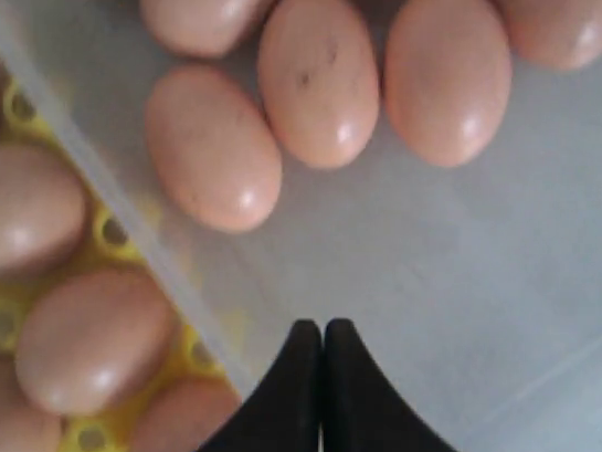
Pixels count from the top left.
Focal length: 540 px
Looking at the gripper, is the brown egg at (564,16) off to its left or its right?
right

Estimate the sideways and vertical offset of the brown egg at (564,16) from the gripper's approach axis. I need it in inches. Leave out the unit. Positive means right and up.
(3.0, 2.7)

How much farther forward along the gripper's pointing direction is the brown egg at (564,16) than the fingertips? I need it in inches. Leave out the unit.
3.2

